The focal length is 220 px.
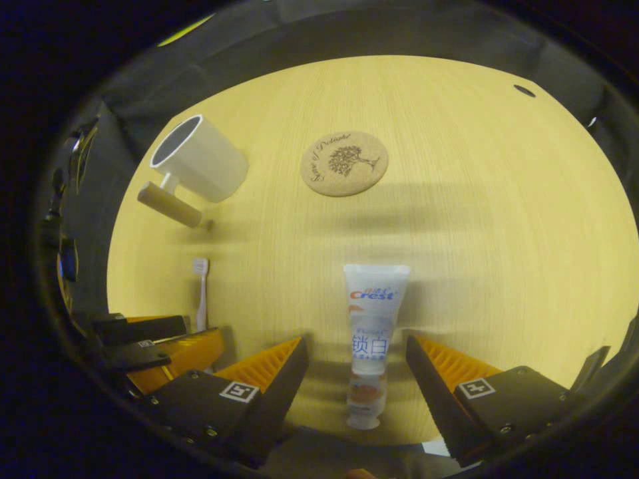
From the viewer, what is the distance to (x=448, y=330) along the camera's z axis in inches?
5.31

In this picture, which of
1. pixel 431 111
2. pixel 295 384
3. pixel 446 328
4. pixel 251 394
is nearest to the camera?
pixel 251 394

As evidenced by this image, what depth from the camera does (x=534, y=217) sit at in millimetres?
130

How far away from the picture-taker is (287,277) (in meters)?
0.190

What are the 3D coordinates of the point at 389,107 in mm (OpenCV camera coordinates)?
(82, -200, 221)

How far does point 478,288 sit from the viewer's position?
0.136 meters

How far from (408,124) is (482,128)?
9.9cm

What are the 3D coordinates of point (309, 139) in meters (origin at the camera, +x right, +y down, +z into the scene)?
(-0.017, -0.138, 0.235)

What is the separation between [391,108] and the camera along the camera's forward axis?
21.9 centimetres

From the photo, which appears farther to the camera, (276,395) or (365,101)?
(365,101)

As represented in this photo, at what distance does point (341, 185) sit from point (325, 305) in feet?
0.412

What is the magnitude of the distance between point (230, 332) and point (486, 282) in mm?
253

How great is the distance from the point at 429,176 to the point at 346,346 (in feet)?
0.631

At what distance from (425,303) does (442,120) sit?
24.2cm

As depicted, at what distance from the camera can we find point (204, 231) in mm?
241

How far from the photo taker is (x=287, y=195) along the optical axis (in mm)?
216

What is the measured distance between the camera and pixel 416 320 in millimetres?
146

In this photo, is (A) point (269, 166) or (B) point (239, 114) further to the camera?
(B) point (239, 114)

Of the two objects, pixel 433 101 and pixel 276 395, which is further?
pixel 433 101

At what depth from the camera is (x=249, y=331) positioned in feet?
0.613

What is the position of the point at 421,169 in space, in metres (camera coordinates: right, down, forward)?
(0.097, -0.079, 0.181)

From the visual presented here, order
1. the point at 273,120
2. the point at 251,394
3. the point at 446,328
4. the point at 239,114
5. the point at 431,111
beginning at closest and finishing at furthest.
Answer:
1. the point at 251,394
2. the point at 446,328
3. the point at 431,111
4. the point at 273,120
5. the point at 239,114

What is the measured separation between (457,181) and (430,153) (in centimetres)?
4.6
